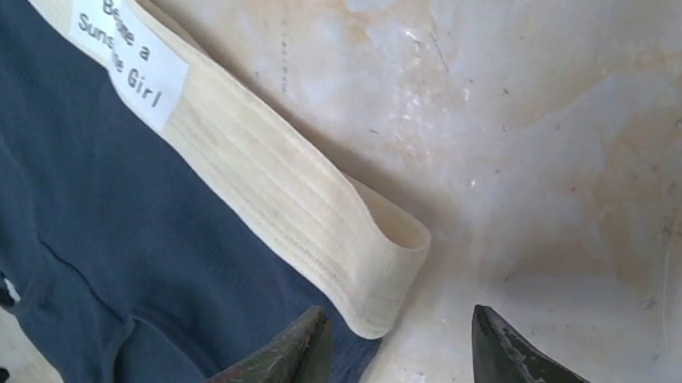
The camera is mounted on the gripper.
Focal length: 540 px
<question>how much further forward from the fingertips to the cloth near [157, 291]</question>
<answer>5.5 centimeters</answer>
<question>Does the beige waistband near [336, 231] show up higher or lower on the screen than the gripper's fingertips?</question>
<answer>higher</answer>
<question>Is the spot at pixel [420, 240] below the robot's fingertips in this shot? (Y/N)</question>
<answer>N</answer>
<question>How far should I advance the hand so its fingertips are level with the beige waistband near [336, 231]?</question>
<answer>2.8 centimeters</answer>
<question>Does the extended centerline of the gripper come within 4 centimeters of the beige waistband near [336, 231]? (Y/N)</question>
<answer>Y</answer>
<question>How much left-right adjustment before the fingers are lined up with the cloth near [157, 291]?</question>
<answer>11.0 centimeters left</answer>
